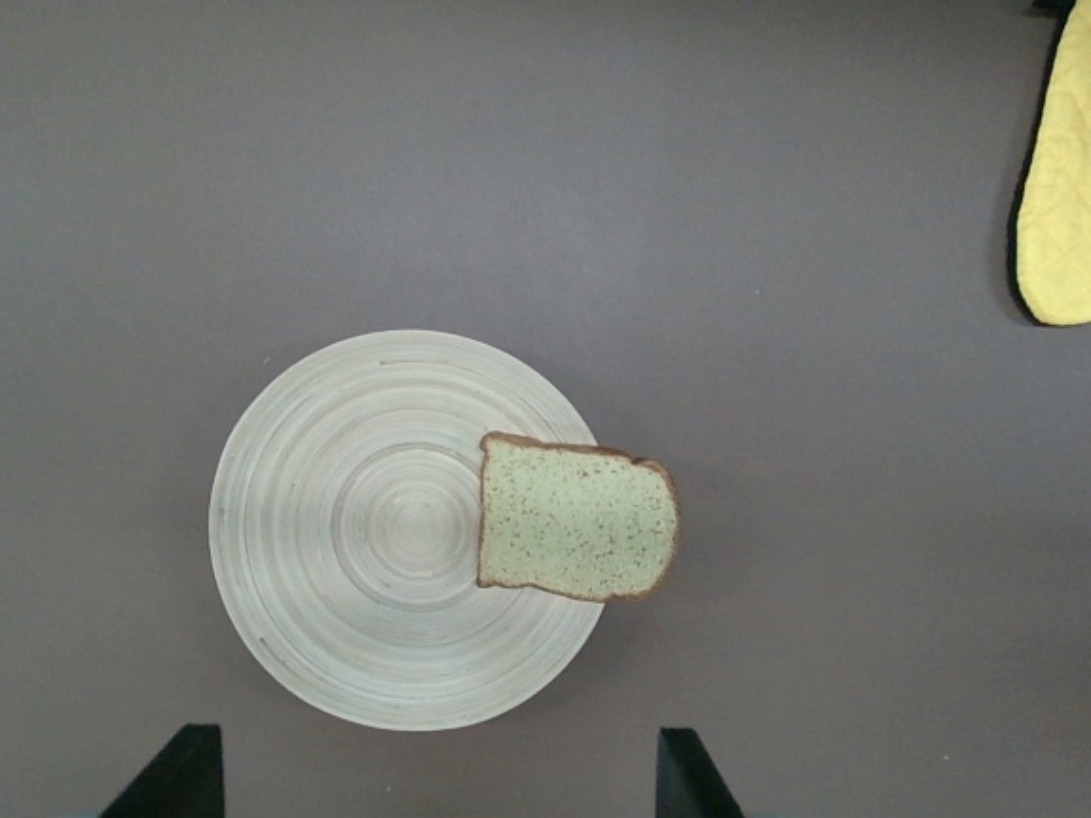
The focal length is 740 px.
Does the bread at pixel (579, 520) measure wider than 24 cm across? no
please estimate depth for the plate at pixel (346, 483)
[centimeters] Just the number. 55.7
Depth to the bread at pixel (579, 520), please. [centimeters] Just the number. 51.7
